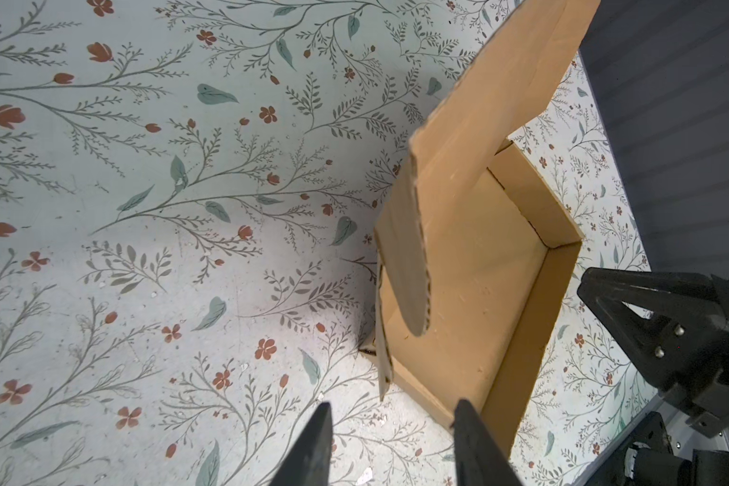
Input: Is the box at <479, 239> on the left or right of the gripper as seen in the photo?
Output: Right.
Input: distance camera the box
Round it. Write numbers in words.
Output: Forty centimetres.
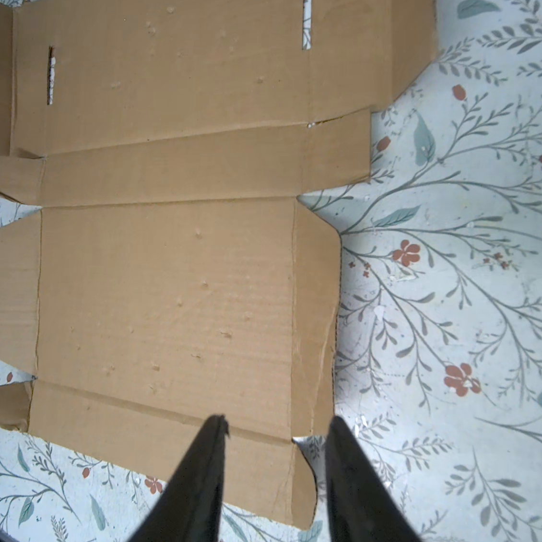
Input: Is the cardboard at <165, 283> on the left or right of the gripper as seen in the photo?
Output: Left.
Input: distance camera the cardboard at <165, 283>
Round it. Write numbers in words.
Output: Twenty-seven centimetres.
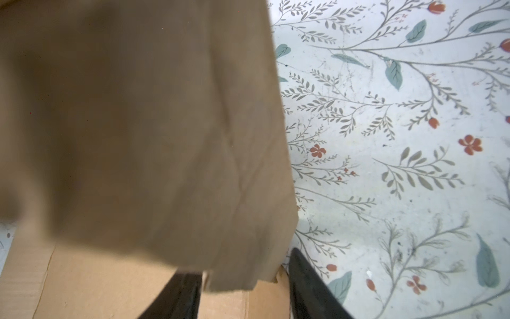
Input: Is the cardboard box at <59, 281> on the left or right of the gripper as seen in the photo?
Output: Left.
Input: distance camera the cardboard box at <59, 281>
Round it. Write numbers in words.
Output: Twenty-two centimetres.
